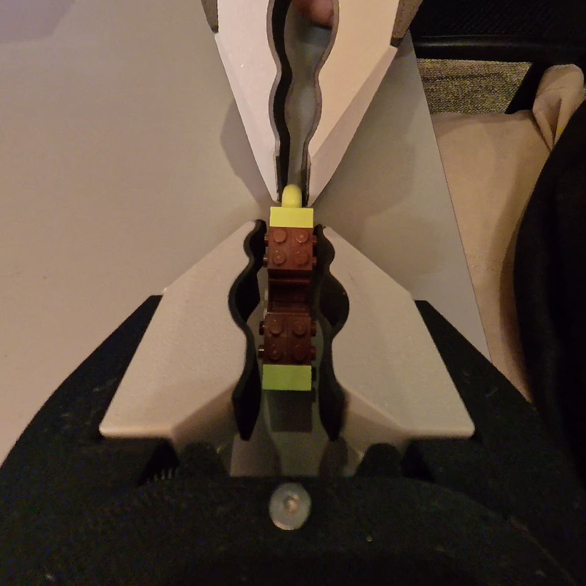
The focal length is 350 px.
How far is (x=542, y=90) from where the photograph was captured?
0.778ft

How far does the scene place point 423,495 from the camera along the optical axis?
5.4cm

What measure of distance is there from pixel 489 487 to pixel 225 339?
0.186 ft

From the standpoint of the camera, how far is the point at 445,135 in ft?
0.795

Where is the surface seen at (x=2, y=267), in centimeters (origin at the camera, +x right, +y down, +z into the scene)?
(-12.4, -1.3, 15.2)

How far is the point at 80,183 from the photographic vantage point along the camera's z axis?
16.0 cm

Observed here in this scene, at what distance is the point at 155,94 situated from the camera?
0.170 m

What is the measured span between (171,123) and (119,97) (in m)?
0.030

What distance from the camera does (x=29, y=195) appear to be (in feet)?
0.519

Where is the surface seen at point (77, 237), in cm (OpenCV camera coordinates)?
(-9.5, -2.6, 15.6)

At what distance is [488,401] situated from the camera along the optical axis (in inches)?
2.80

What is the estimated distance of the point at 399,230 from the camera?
16.2cm

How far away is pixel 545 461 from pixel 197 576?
0.057 m

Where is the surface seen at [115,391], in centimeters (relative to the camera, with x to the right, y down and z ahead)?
(-3.5, 1.9, 7.3)

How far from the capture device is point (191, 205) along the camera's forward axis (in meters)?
0.160
